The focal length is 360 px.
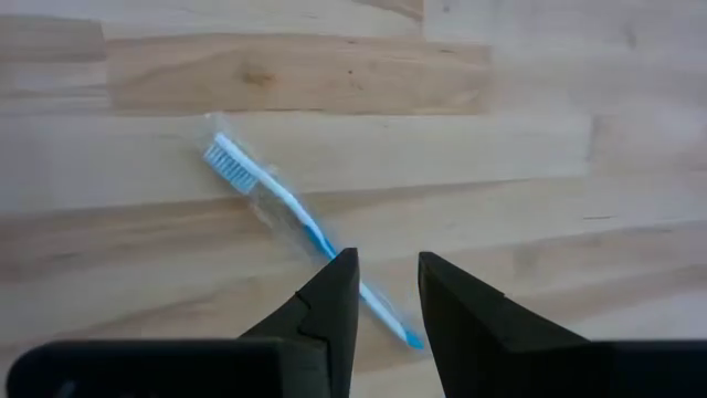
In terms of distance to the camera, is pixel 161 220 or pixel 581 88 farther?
pixel 581 88

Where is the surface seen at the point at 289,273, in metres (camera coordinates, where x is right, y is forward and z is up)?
(-0.039, 0.211, -0.042)

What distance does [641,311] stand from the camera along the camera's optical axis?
1.021 ft

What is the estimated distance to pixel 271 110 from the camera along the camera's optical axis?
0.634 ft

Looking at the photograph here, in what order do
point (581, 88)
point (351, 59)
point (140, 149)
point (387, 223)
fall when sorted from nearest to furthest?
point (140, 149) → point (351, 59) → point (387, 223) → point (581, 88)

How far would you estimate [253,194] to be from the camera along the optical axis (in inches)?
7.77

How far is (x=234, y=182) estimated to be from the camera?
0.628 ft

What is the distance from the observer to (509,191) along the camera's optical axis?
0.249 meters

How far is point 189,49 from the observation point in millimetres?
177

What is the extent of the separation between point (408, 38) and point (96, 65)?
0.531 feet

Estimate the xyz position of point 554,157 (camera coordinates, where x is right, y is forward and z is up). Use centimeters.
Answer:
(14.2, 25.6, 3.2)

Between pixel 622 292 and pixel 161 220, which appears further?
pixel 622 292

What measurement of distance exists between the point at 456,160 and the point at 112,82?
19.5cm

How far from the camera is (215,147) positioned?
0.611 ft

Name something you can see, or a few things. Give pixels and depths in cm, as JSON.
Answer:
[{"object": "loose toothbrush", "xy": [293, 200], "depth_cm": 20.1}]

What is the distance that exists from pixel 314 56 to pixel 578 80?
18.9 centimetres

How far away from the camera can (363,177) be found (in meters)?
0.215

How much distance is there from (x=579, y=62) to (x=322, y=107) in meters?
0.188
